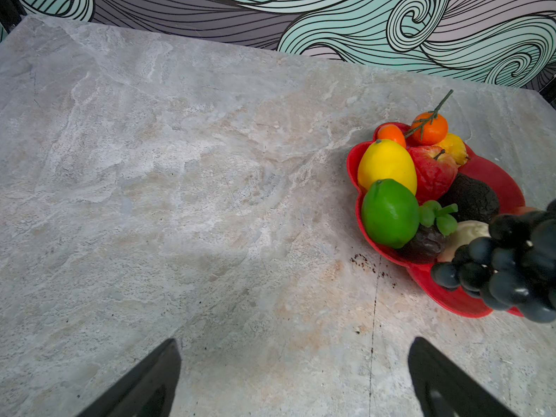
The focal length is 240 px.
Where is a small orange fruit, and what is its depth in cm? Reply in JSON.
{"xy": [389, 131], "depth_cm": 30.0}
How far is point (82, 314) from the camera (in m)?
0.200
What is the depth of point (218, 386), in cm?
19.3
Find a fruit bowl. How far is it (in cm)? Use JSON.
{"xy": [481, 169], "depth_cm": 33.8}
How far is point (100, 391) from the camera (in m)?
0.178
